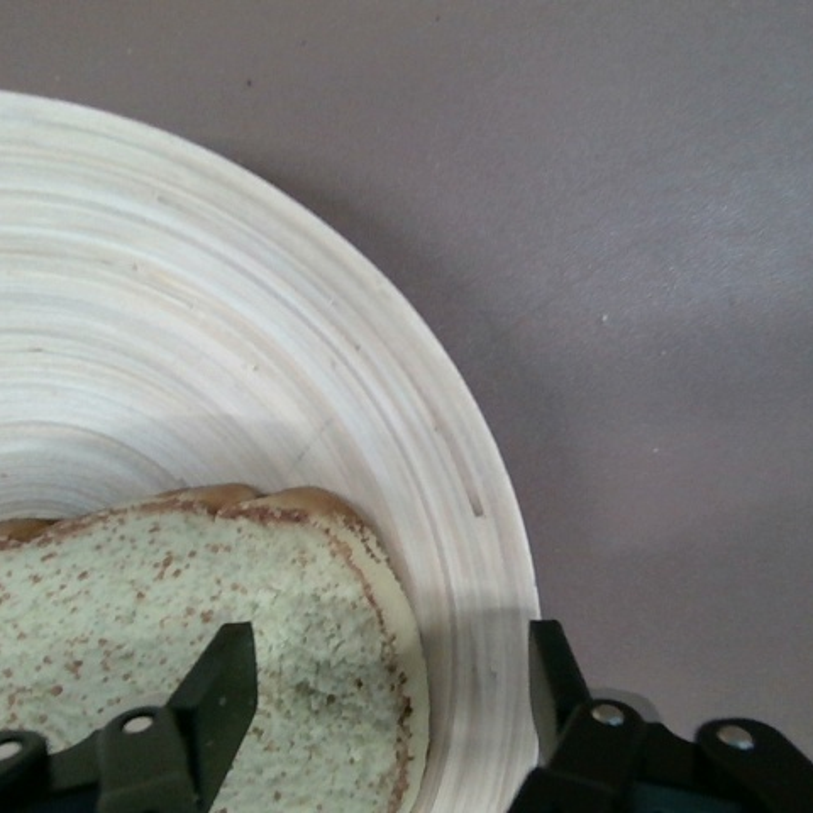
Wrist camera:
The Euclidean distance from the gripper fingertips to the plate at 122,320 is 11.3cm.
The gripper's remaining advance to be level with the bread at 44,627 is 1.0cm.
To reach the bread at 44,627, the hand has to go left.
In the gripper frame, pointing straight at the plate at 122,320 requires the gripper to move up.
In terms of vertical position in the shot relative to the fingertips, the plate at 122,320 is further up.
